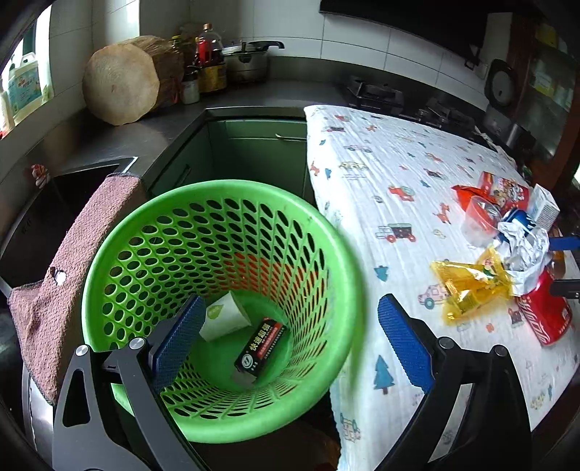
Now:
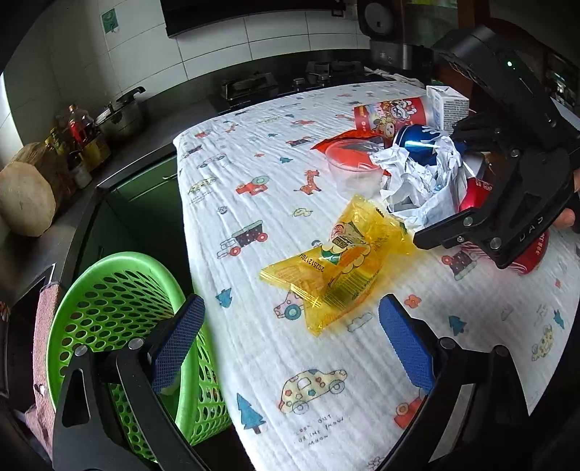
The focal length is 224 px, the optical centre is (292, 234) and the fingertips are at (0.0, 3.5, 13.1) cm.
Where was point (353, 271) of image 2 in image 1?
[471, 294]
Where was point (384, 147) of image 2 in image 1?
[499, 216]
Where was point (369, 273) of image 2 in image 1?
[477, 300]
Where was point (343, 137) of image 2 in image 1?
[474, 192]
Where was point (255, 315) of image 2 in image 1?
[405, 296]
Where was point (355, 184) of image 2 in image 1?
[471, 231]
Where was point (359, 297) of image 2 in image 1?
[467, 312]
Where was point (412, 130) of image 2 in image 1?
[520, 214]
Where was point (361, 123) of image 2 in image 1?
[485, 187]
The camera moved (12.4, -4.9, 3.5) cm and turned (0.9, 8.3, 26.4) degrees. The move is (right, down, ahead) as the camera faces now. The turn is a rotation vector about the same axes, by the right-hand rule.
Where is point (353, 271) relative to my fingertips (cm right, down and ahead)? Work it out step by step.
Same point in image 1: (471, 294)
Lens distortion: too large to triangulate
Depth by eye ≈ 13.8 cm
Right of the camera ≈ 3.9 cm
Down from the camera ≈ 2.4 cm
From the fingertips = (right, down, depth) - fingertips = (3.9, 2.4, 13.8) - (0.0, 3.5, 13.1) = (3.9, -1.1, 0.7) cm
If I closed now, would that point be between the fingertips? maybe
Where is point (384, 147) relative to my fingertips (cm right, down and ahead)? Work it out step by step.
Same point in image 1: (499, 216)
Lens distortion: too large to triangulate
Depth by eye ≈ 23.0 cm
Right of the camera ≈ 10.7 cm
Down from the camera ≈ -10.1 cm
From the fingertips = (right, down, depth) - fingertips = (10.7, -10.1, 23.0) - (0.0, 3.5, 13.1) = (10.7, -13.6, 9.9) cm
If I closed now, would that point be between the fingertips? no
